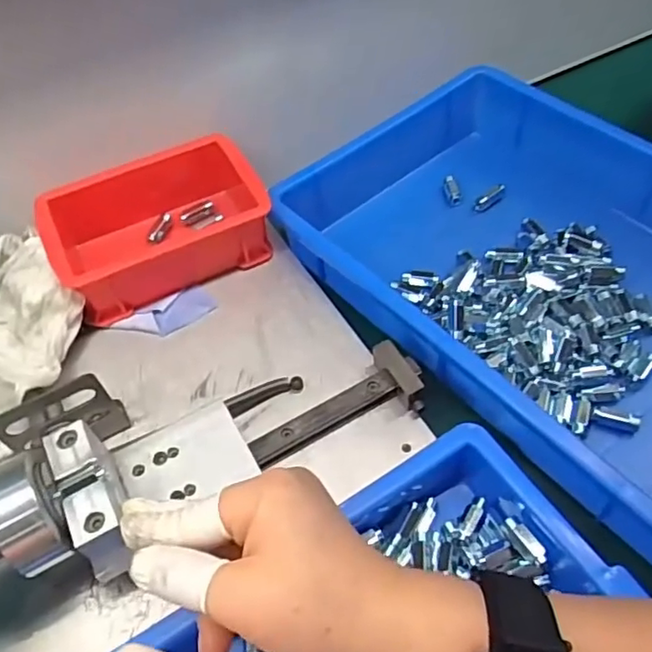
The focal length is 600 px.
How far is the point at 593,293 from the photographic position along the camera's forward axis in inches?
16.94

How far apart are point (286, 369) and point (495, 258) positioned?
18.6 centimetres

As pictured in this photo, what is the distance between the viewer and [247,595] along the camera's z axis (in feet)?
0.749

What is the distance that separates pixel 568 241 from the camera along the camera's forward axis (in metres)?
0.455

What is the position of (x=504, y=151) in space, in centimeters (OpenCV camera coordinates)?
(15.7, -15.4, 53.2)

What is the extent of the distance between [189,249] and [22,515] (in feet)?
0.802

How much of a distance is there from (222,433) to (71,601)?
118 mm

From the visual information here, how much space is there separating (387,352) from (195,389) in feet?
0.421

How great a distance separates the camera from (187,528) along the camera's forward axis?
10.03 inches

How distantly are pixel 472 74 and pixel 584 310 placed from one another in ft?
0.769

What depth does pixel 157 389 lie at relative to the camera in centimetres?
39.9

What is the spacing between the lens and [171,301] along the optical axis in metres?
0.437

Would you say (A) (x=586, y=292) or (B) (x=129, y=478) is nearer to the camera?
(B) (x=129, y=478)

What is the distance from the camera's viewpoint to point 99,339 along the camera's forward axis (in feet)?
1.382

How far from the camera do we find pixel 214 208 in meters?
0.477

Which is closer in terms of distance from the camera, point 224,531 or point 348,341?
point 224,531

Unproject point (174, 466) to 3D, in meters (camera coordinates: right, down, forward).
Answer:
(-0.082, 0.076, 0.328)

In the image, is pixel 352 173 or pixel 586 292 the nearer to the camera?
pixel 586 292

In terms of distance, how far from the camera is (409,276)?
0.458 metres

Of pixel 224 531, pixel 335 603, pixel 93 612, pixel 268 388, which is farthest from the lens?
pixel 268 388

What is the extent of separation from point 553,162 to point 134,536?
435mm

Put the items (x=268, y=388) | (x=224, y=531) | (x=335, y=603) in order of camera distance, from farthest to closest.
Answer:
(x=268, y=388)
(x=224, y=531)
(x=335, y=603)

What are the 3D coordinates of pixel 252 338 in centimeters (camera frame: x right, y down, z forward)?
(-5.1, 0.9, 41.9)
